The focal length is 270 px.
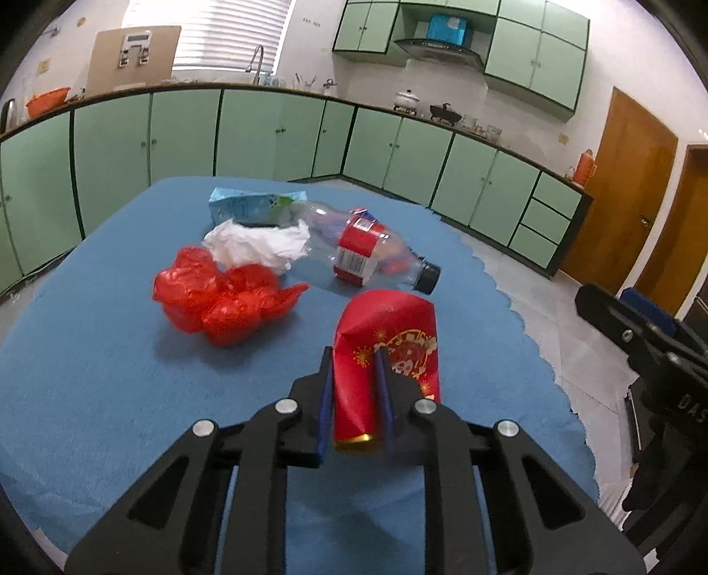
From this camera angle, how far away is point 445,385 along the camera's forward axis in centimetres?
18.3

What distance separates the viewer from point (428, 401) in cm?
7.7

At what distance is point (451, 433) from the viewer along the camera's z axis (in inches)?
2.45

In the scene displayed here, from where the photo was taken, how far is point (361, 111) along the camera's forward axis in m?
2.059

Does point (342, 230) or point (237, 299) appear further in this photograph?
point (342, 230)

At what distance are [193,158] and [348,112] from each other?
145.4 cm

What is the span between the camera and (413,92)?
7.110ft

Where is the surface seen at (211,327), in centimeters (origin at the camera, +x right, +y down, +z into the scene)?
(-8.7, 2.2, 14.5)

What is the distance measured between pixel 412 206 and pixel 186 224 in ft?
1.289

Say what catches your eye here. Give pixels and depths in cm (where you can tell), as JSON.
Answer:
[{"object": "blue tablecloth", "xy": [89, 376]}, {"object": "crumpled red plastic bag", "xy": [221, 296], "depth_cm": 15.5}, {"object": "creased red paper packet", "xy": [386, 316], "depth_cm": 11.9}, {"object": "light blue carton", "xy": [248, 205], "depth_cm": 28.6}, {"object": "clear plastic bottle", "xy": [367, 247]}]

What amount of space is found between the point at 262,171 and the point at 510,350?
1869 mm

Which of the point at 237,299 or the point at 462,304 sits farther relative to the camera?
the point at 462,304

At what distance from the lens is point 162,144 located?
38.40 inches

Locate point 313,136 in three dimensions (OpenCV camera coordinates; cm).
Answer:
(-34.3, -120.4, 186.6)

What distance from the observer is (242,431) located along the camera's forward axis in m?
0.067

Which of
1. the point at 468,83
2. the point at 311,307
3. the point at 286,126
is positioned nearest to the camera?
the point at 311,307

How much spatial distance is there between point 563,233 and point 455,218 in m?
0.899

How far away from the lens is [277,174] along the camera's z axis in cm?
180.1
